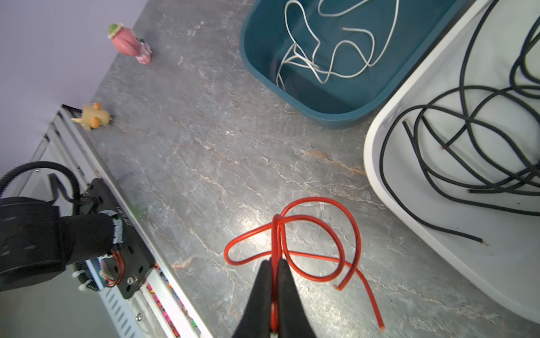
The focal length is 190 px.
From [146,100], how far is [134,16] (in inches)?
7.35

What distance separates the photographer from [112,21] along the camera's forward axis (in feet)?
1.262

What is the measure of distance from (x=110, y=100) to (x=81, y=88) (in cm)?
13.2

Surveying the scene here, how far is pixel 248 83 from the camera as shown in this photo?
270 millimetres

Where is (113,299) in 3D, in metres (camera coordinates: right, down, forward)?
(-0.255, 0.204, 0.301)

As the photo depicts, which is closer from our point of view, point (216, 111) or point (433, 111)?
point (433, 111)

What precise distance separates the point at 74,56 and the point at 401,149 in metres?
0.602

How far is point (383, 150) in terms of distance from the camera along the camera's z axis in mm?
182

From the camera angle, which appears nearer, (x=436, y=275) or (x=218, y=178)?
(x=436, y=275)

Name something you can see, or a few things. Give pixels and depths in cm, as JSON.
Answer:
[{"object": "black base plate", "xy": [137, 257], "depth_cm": 28.6}]

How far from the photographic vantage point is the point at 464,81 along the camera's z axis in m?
0.182

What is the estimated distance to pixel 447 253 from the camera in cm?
12.3

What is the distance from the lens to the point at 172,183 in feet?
0.961

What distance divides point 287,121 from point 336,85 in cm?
7.0

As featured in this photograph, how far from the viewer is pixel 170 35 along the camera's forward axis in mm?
339

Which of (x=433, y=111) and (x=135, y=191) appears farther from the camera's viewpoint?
(x=135, y=191)

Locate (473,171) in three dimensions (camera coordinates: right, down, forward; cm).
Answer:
(16.7, 0.7, 15.8)

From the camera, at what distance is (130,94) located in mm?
355
